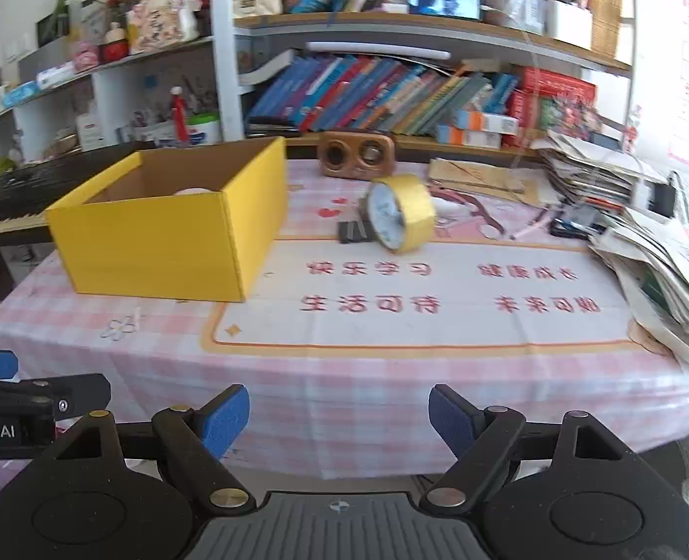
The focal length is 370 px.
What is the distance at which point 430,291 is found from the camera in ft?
1.241

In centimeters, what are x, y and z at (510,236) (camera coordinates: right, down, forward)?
(23.6, -6.4, 48.7)

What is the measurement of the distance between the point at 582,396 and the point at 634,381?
0.212 feet

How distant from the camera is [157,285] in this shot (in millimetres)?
356

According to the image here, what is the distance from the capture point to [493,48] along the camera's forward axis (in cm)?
74.8

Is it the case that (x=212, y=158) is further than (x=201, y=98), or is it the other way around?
(x=201, y=98)

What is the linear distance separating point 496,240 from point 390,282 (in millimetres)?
187

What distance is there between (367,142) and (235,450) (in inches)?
20.45

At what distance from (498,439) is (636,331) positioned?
1.257 feet

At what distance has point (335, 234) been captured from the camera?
1.571 feet

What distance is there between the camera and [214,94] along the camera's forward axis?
90.7cm

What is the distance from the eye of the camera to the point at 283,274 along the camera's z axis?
40.2 cm

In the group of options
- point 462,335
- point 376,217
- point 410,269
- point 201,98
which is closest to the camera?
point 462,335

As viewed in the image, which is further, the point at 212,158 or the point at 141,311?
the point at 212,158

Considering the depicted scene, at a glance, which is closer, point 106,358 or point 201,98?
point 106,358

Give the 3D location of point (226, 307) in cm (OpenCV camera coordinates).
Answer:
(-11.7, 2.6, 35.5)

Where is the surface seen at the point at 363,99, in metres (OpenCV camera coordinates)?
(0.045, -0.417, 0.780)

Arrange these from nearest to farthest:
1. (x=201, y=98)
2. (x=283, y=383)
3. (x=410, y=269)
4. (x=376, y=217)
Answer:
(x=283, y=383), (x=410, y=269), (x=376, y=217), (x=201, y=98)

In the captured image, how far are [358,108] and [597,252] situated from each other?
1.977 ft

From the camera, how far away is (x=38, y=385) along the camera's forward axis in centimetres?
9.8

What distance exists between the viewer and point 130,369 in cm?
30.9

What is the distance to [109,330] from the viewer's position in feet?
1.061

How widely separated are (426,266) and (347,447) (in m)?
0.217
